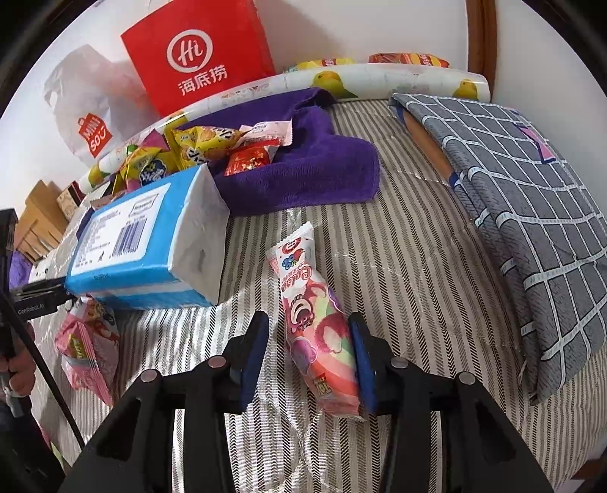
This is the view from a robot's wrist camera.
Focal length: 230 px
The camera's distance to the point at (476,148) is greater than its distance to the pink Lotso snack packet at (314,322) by 1.6 inches.
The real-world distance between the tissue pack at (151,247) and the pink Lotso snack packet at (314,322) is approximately 3.8 inches.
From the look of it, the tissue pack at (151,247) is 4.4 inches from the camera.
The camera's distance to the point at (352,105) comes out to 11.6 inches.
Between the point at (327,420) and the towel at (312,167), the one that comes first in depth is the point at (327,420).
